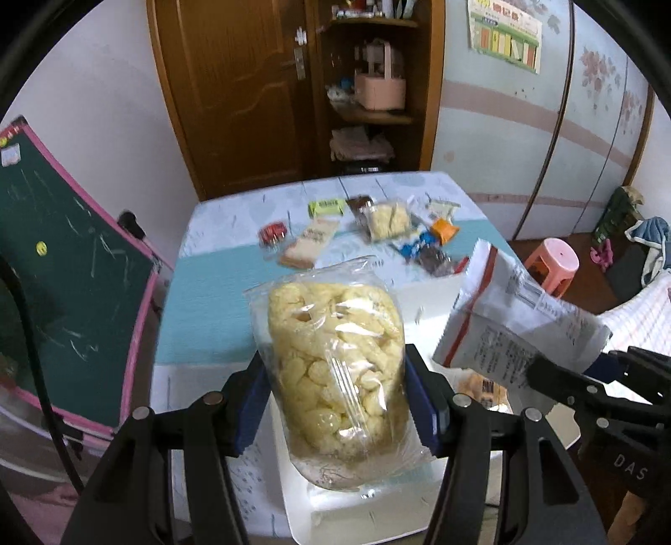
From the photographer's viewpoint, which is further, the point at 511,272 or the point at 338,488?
the point at 511,272

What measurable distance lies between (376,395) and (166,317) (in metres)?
0.41

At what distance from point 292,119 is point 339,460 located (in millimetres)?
1576

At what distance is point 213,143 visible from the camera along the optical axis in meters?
1.28

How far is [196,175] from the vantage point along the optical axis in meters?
1.41

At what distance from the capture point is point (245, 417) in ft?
0.23

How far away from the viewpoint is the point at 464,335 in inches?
6.09

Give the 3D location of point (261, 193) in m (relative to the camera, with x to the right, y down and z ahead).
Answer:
(-0.170, -0.213, 0.570)

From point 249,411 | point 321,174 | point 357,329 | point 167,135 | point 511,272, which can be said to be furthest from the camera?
point 321,174

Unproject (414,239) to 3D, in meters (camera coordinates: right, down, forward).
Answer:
(0.137, -0.075, 0.416)

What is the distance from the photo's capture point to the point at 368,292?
105 mm

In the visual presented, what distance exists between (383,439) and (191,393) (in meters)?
0.31

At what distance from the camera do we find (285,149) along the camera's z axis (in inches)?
55.36

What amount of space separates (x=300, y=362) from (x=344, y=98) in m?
1.31

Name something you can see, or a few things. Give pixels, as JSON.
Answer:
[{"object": "white tray", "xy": [348, 516]}]

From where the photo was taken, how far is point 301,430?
0.08m

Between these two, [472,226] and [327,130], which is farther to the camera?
[327,130]

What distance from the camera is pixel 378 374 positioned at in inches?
3.50
